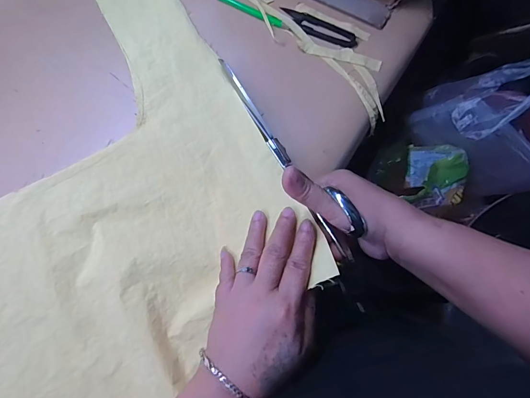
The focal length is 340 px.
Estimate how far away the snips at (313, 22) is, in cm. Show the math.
Edges: (282, 10), (358, 43)
Actual size ≈ 9.7 cm
Apparent size = √((358 - 282)² + (43 - 10)²) = 83 px
Distance from the camera = focal length · actual size / apparent size = 340 · 9.7 / 83 = 39.7 cm
